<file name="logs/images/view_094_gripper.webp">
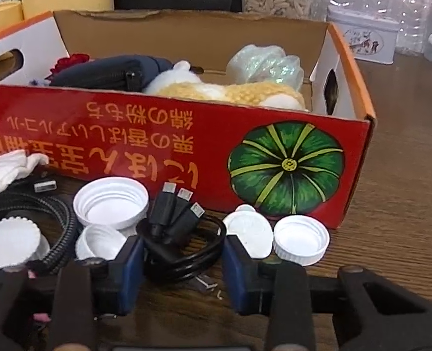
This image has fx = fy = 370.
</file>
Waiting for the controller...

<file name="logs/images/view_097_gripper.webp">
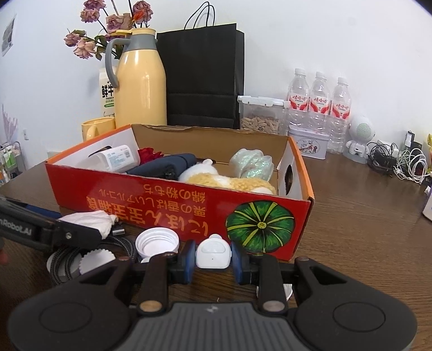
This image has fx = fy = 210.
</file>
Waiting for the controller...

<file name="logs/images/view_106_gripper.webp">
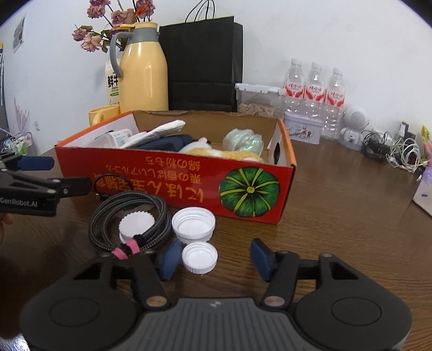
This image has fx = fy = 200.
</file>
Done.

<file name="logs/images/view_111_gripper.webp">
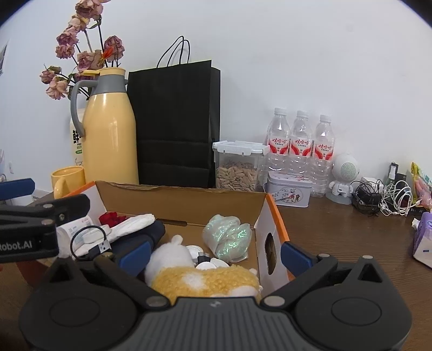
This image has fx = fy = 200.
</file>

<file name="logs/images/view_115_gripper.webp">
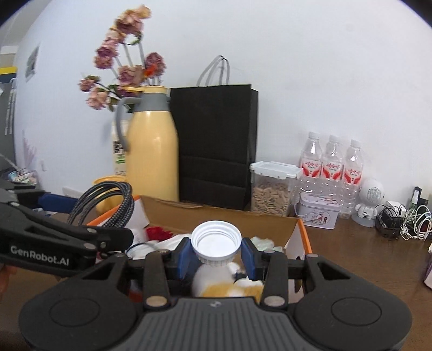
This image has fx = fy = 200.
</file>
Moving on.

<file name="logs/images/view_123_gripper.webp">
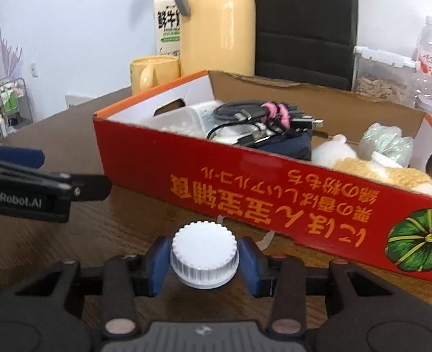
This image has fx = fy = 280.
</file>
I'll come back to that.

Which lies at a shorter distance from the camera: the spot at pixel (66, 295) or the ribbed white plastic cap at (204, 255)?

The spot at pixel (66, 295)

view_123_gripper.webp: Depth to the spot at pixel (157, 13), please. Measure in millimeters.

530 millimetres

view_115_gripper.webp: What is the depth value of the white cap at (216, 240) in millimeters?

144 millimetres

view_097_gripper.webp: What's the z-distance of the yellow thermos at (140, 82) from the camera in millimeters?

435 millimetres

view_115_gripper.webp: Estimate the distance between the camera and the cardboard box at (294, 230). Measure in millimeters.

337 millimetres

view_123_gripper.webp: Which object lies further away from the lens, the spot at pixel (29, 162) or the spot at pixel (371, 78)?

The spot at pixel (371, 78)

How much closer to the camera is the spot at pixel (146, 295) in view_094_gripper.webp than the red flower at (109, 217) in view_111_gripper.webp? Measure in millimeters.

115 millimetres

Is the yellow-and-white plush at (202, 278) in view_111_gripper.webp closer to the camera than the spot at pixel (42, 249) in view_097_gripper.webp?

No

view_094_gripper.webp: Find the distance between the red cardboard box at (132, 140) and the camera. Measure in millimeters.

195 millimetres

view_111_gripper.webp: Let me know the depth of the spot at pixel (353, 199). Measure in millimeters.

483 millimetres

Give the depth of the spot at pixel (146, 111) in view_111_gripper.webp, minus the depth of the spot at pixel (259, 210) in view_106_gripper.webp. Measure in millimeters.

273 millimetres

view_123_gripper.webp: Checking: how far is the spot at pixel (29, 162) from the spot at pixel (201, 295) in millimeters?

198 millimetres

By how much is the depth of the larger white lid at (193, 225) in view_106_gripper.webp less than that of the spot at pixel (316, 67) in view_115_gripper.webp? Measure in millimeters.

252 millimetres

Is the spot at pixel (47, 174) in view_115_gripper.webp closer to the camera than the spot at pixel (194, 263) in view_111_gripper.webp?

No

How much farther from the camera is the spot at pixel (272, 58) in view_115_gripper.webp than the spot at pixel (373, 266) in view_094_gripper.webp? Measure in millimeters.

293 millimetres

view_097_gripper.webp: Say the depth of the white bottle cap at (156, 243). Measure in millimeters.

179 millimetres

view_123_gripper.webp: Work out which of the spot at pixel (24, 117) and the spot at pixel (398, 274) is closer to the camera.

The spot at pixel (398, 274)

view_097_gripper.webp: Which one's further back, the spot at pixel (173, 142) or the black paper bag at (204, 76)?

The black paper bag at (204, 76)

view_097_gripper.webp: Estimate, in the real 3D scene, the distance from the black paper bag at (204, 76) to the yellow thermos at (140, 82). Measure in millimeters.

169 millimetres

